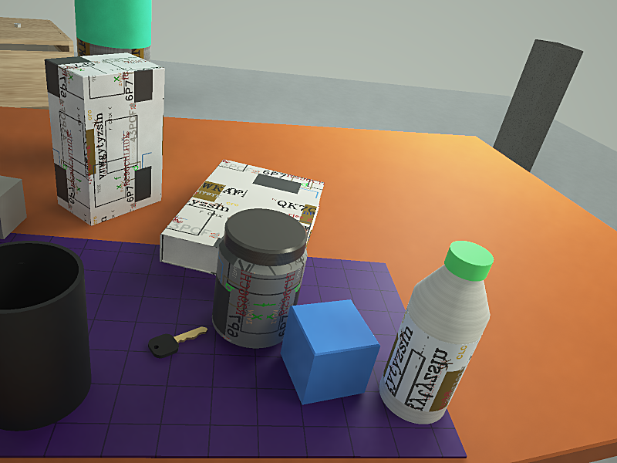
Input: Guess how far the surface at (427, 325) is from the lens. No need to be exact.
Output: About 344 mm.
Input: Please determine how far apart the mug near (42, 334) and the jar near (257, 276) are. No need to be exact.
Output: About 149 mm.
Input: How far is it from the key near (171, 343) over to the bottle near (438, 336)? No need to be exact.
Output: About 214 mm.
